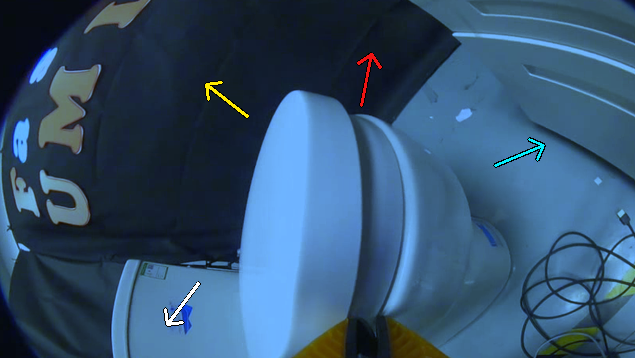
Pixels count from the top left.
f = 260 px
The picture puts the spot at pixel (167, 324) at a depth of 15.0 in.
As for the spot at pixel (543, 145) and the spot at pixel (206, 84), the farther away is the spot at pixel (206, 84).
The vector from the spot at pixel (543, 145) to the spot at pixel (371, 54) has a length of 26.0 in.
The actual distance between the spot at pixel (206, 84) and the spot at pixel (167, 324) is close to 30.3 in.
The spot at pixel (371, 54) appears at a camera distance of 32.1 in.
